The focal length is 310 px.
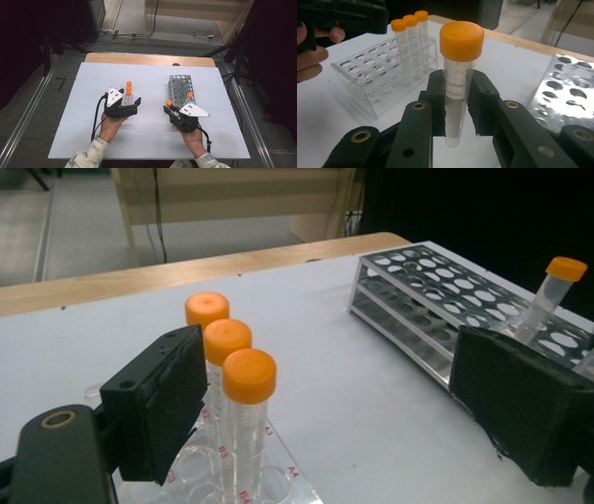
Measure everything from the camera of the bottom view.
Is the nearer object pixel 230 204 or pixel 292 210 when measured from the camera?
pixel 230 204

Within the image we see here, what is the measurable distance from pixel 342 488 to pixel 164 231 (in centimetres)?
222.6

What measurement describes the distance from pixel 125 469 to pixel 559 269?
289mm

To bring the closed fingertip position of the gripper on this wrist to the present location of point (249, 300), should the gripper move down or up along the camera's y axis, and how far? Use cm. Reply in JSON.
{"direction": "up", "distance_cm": 4.5}

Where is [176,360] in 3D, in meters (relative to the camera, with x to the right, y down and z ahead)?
(-0.031, 0.006, 0.078)

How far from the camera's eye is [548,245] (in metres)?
0.852

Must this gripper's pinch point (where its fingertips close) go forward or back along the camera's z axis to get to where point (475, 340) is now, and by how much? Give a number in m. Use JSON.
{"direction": "back", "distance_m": 0.025}

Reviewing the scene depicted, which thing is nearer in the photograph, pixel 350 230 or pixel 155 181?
pixel 155 181

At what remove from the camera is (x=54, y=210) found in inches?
87.43

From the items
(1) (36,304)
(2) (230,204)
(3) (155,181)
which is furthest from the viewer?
(2) (230,204)

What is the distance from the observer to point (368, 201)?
137.6 centimetres

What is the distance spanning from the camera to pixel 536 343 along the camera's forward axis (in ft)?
0.763

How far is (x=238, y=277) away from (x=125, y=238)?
1990mm

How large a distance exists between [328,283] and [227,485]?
12.77 inches

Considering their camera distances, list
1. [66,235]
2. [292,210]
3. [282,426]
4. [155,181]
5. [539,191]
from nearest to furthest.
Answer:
[282,426]
[539,191]
[155,181]
[292,210]
[66,235]

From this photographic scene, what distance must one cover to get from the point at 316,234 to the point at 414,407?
1.795 metres

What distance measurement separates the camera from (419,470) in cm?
22.1

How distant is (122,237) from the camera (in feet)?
6.563

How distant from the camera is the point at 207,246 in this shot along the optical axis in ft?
6.367

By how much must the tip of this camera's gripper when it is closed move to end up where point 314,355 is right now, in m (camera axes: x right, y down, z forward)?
(0.007, 0.017, 0.193)

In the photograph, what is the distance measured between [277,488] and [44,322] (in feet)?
0.985

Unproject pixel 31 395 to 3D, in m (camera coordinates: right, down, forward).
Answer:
(-0.204, 0.046, 0.232)

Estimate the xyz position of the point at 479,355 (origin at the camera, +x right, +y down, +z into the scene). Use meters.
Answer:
(0.052, 0.005, 0.085)

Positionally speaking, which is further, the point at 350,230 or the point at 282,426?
the point at 350,230

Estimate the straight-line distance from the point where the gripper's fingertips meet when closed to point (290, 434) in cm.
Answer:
14.2

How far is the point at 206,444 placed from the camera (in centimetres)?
14.6

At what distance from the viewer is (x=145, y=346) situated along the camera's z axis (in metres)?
0.288
